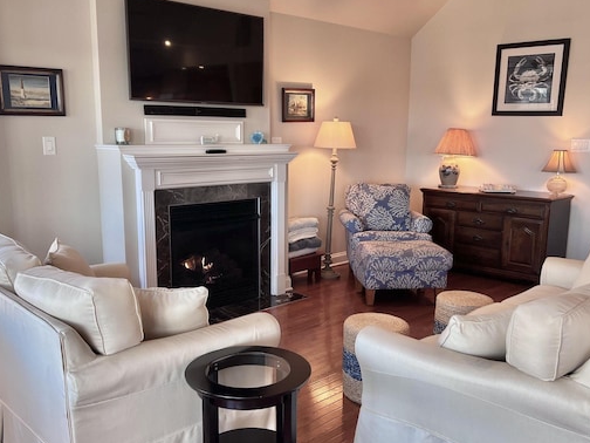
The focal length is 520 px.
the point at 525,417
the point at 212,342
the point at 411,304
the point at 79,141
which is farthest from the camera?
the point at 411,304

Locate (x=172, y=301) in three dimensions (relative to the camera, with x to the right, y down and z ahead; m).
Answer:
(-0.49, 0.32, 2.08)

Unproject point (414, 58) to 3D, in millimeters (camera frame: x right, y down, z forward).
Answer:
(1392, -1896, 6128)

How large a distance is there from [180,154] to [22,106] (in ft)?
3.50

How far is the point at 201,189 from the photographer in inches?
157

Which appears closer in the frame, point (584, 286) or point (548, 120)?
point (584, 286)

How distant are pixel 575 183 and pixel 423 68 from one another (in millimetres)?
2106

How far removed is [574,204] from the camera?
16.8ft

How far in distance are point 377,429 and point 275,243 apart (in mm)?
2522

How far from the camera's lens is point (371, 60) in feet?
18.6

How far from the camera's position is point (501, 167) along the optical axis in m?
5.58

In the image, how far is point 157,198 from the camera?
3.70 metres

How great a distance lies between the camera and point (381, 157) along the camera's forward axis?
599 centimetres

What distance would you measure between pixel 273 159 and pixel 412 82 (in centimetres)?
264

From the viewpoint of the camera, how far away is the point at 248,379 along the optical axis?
6.33 ft

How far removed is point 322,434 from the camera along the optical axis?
2498 mm

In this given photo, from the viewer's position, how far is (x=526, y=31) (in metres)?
5.26

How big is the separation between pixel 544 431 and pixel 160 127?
316 cm

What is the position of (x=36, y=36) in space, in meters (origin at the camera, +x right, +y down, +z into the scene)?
(-1.66, -1.18, 3.34)

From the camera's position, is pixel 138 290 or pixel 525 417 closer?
pixel 525 417

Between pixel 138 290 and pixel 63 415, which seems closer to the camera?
pixel 63 415

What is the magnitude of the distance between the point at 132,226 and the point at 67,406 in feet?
6.57

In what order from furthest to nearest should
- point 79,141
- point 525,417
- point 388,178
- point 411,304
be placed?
point 388,178 → point 411,304 → point 79,141 → point 525,417
